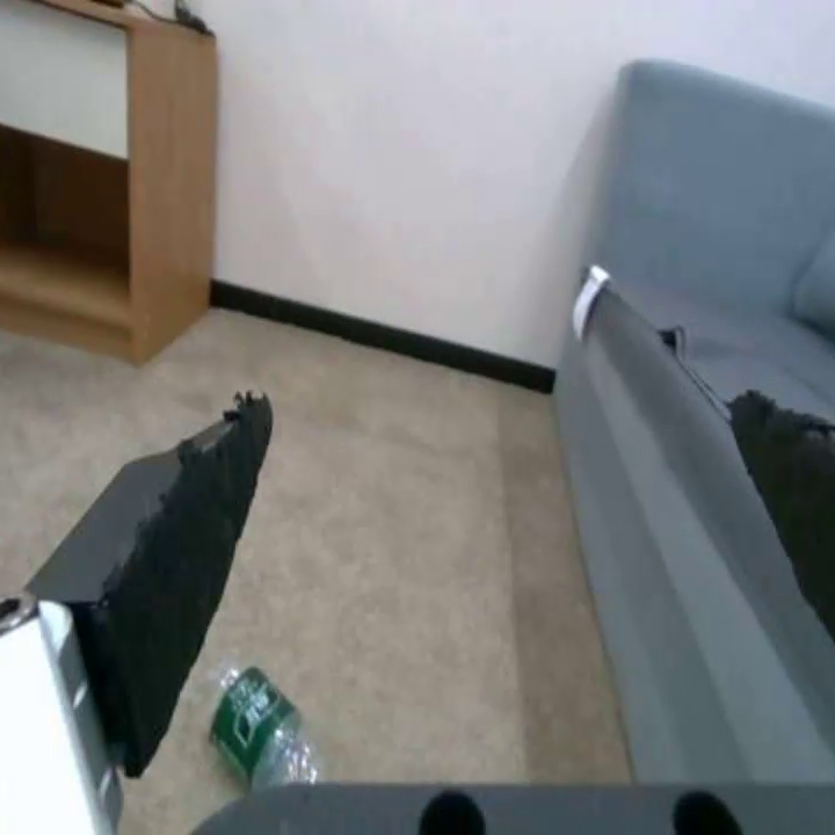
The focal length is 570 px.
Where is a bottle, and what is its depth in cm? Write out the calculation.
Position in the image: (255, 725)
Opposite edges: (217, 746), (299, 715)
Apparent size = sqrt((299 - 217)^2 + (746 - 715)^2) = 88 px
Physical size ≈ 7.2 cm
Distance = focal length * physical size / apparent size = 570 * 7.2 / 88 = 46.6 cm
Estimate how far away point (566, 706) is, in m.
0.655
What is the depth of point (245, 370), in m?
1.108
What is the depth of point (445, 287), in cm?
130.7
